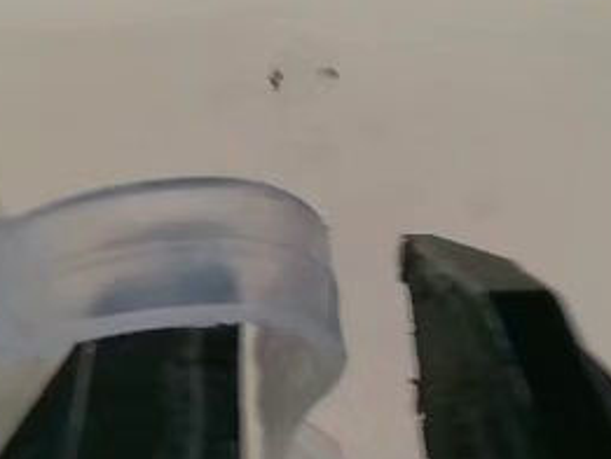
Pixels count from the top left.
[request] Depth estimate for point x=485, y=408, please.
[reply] Close to 0.071 m.
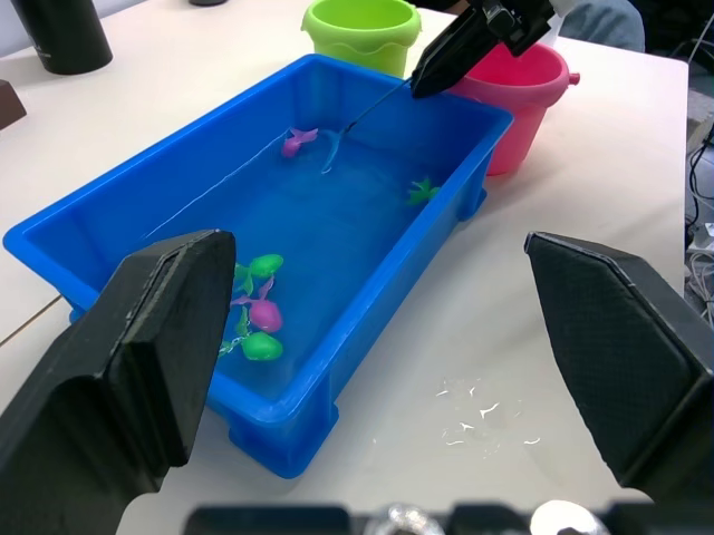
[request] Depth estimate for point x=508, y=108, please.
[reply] Close to 0.357 m.
